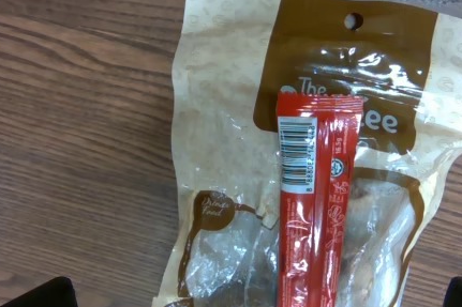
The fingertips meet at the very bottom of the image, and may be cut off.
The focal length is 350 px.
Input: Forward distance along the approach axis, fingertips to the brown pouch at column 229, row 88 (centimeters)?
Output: Estimated 9 cm.
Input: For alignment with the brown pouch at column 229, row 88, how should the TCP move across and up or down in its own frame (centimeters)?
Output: Shift 1 cm to the left and 4 cm up.
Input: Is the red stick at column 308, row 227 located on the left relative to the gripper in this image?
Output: No.
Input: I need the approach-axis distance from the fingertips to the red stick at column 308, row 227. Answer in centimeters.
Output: Around 6 cm to go.
